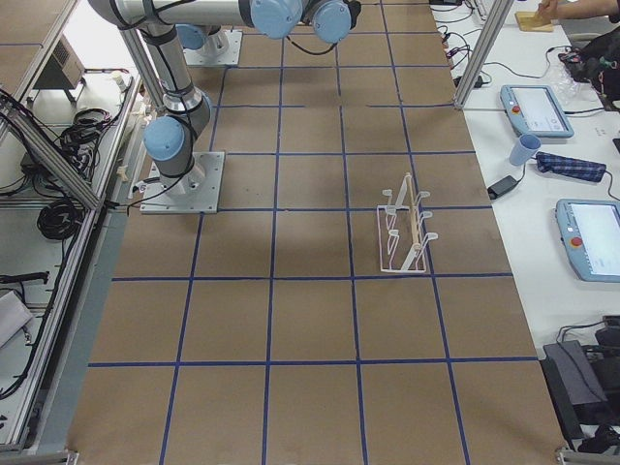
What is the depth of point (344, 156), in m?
1.296
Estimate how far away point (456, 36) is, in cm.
175.6
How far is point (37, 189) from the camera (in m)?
2.026
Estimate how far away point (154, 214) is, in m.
1.176
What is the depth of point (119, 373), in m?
0.935
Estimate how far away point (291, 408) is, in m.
0.893
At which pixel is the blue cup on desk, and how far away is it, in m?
(526, 145), 1.304 m
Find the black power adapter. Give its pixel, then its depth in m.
(496, 189), 1.286 m
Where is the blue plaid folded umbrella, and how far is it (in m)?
(546, 162), 1.331 m
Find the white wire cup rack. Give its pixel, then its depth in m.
(402, 239), 1.118 m
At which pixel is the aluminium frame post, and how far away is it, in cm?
(495, 21), 110.6 cm
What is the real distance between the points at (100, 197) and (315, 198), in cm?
144.7
